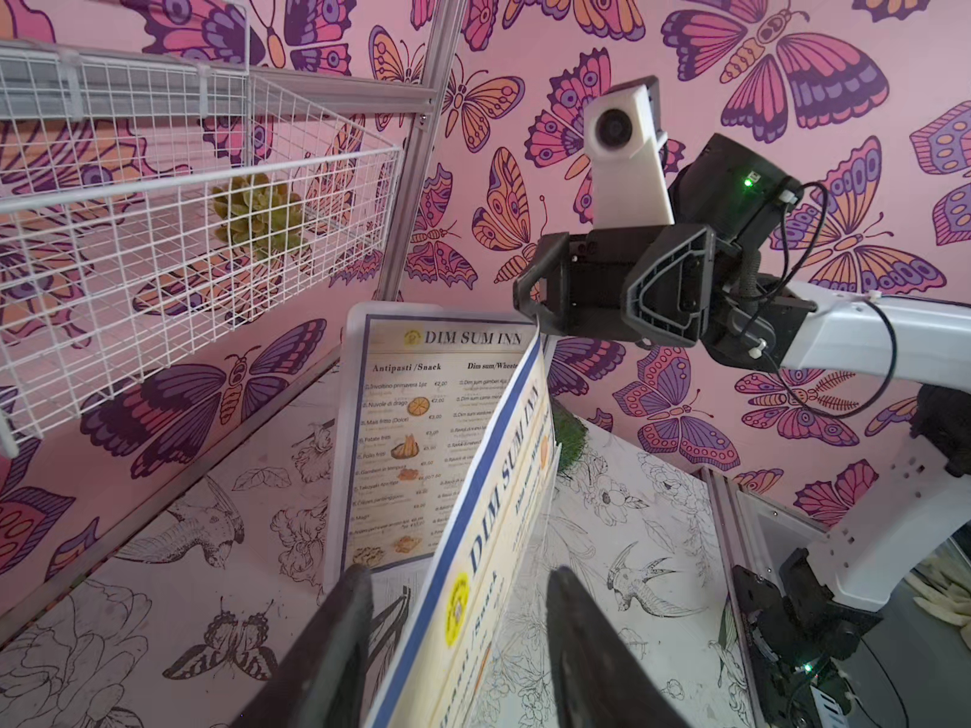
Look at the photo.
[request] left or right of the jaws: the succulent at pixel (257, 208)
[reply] Left.
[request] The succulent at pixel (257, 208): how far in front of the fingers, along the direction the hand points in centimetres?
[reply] 24 cm.
